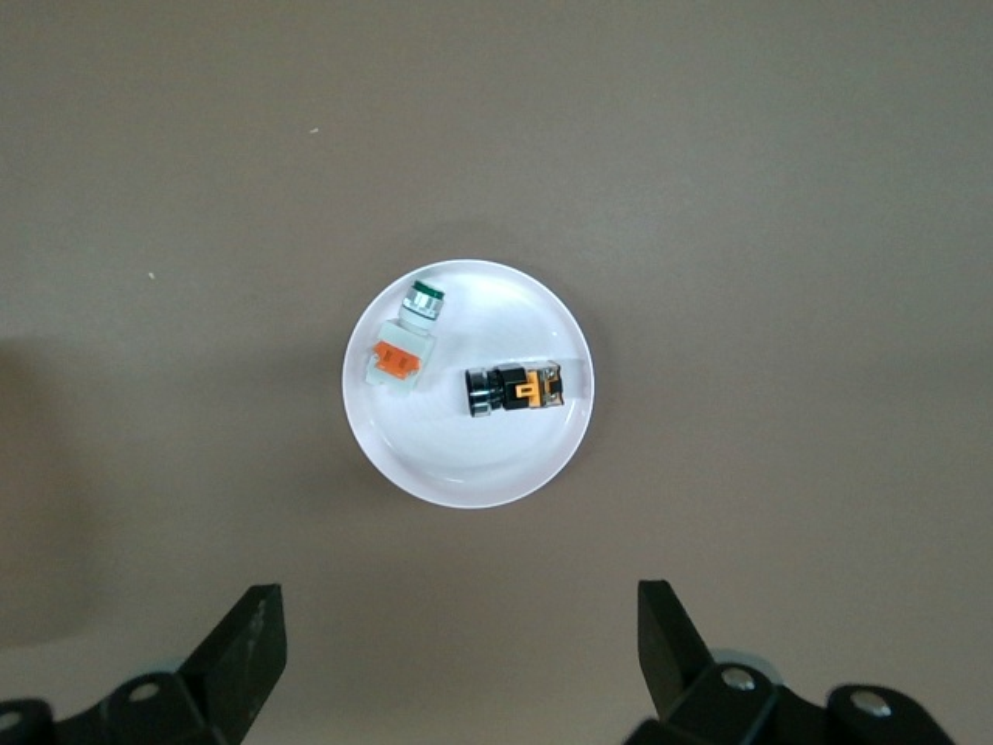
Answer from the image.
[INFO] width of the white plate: 186 mm
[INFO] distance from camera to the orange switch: 419 mm
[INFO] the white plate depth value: 465 mm
